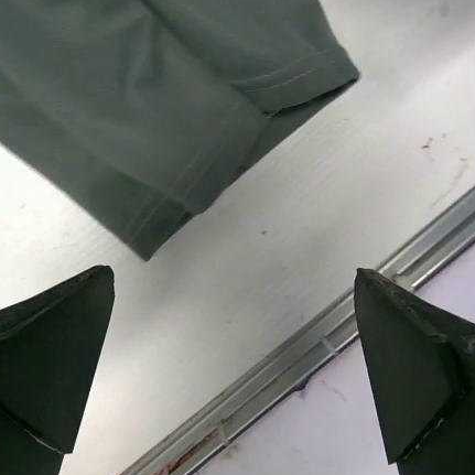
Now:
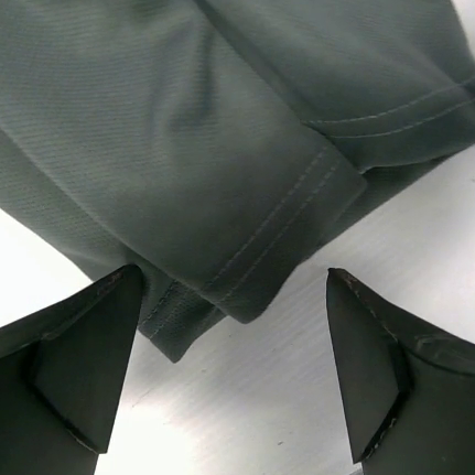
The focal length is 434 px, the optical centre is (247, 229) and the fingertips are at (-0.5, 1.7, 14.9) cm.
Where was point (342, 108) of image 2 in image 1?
[248, 70]
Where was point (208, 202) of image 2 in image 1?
[166, 139]
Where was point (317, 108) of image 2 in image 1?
[232, 71]
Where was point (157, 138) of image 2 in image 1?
[128, 97]
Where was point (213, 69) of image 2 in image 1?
[161, 49]
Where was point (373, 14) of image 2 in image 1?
[264, 8]
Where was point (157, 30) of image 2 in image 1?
[120, 24]
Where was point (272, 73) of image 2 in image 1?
[200, 48]
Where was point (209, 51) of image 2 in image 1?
[158, 37]
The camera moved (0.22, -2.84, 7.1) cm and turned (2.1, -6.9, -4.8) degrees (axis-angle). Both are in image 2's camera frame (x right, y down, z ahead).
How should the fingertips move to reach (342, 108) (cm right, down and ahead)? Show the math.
Same point in image 1: (248, 70)
Lens distortion: small
Without the rotation = (248, 70) rotated by (-2.1, 6.9, 4.8) degrees = (313, 89)
Shift in x = 313 - 342 = -29 px
Pixels from centre = 313 - 247 = 66 px
Depth = (focal length · move right - pixels from centre · move ahead) / shift = (434 · 0.22 - 66 · 7.1) / (-29) = (95.48 - 468.6) / (-29) = -373.12 / (-29) = 12.9 cm
Right of the camera = (x - centre x) · depth / focal length = (342 - 247) · 12.9 / 434 = 2.8 cm
Down from the camera = (y - centre y) · depth / focal length = (108 - 229) · 12.9 / 434 = -3.6 cm
From the fingertips = (right, down, depth) - fingertips = (2.8, -3.6, 12.9) - (-0.5, 1.7, 14.9) = (3.3, -5.3, -2.0) cm
Between the fingers? no
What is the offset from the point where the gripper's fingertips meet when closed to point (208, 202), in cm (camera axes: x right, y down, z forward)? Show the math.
Same point in image 1: (166, 139)
Lens distortion: small
Without the rotation = (166, 139) rotated by (-2.1, 6.9, 4.8) degrees = (226, 152)
Shift in y = 152 - 202 = -50 px
Pixels from centre = 152 - 229 = -77 px
Depth = (focal length · move down - pixels from centre · move ahead) / shift = (434 · (-2.84) - (-77) · 7.1) / (-50) = (-1232.56 - (-546.7)) / (-50) = -685.86 / (-50) = 13.7 cm
Right of the camera = (x - centre x) · depth / focal length = (208 - 247) · 13.7 / 434 = -1.2 cm
Down from the camera = (y - centre y) · depth / focal length = (202 - 229) · 13.7 / 434 = -0.9 cm
From the fingertips = (right, down, depth) - fingertips = (-1.2, -0.9, 13.7) - (-0.5, 1.7, 14.9) = (-0.7, -2.6, -1.2) cm
Between the fingers? no
